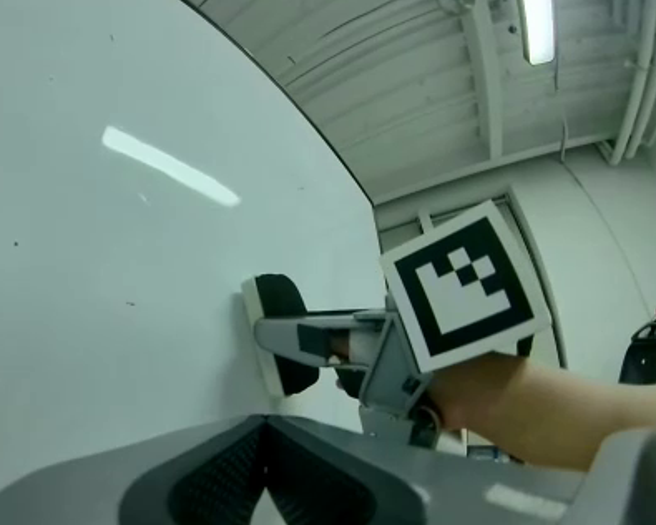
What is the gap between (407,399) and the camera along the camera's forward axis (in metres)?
0.122

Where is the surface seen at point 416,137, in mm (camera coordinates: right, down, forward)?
(678, -938, 1840)

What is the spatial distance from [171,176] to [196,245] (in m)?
0.064

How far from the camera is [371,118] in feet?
5.558

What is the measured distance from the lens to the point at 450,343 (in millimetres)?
108

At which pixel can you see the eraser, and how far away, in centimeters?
[278, 298], 21.7 centimeters

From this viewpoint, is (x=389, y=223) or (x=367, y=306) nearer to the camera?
(x=367, y=306)

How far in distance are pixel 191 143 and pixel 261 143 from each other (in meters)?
0.131

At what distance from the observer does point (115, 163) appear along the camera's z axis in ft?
0.457

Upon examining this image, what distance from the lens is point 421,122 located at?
173.2cm

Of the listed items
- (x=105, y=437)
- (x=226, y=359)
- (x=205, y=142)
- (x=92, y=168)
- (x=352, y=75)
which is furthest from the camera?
(x=352, y=75)

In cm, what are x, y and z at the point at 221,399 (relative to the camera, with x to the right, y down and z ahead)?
(-8.0, 10.8, 16.6)

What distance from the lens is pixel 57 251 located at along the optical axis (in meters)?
0.093

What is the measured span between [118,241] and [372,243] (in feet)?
1.977

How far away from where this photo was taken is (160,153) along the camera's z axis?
7.04 inches

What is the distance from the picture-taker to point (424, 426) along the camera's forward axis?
0.135 meters

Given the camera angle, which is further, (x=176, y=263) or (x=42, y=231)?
(x=176, y=263)

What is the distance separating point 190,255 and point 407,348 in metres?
0.169
